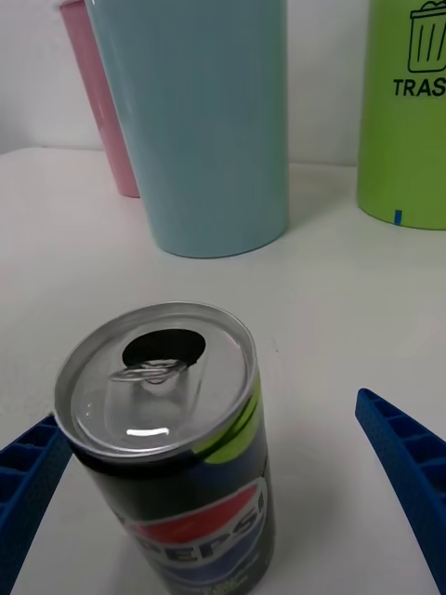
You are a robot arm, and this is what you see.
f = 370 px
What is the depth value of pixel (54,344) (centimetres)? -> 27.0 cm or so.
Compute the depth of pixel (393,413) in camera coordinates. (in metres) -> Maybe 0.125 m.
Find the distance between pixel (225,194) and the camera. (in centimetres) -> 30.9 cm from the camera.
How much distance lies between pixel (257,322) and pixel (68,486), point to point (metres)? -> ~0.151 m
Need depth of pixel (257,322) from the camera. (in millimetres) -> Its depth is about 260 mm.
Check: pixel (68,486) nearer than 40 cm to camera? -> Yes
